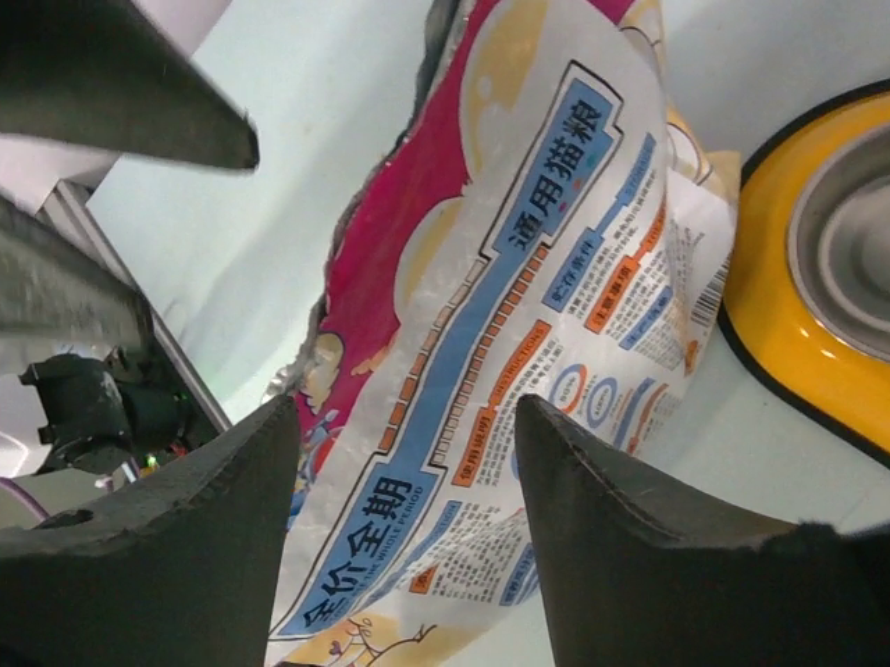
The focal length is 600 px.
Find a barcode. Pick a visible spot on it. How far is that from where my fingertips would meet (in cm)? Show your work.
Where the fingertips would meet: at (403, 406), depth ≈ 14.9 cm
Barcode: at (707, 305), depth ≈ 30.0 cm
Forward = object depth - fingertip depth = 30.0 - 14.9 = 15.1 cm
Right of the fingertips ≈ 15.2 cm
Down from the fingertips ≈ -3.3 cm
Total distance = √(forward² + right² + down²) = √(15.1² + 15.2² + (-3.3)²) = 21.7 cm
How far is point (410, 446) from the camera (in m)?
0.201
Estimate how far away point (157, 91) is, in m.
0.155
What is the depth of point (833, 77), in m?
0.376
